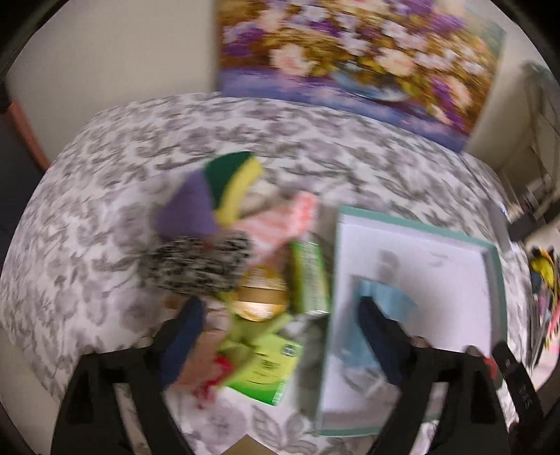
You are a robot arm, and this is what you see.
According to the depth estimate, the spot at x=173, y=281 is 14 centimeters from the camera.
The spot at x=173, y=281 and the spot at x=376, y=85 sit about 46 centimeters from each other.
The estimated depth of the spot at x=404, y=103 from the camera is 32 centimeters.
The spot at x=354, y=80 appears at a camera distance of 32 centimeters.
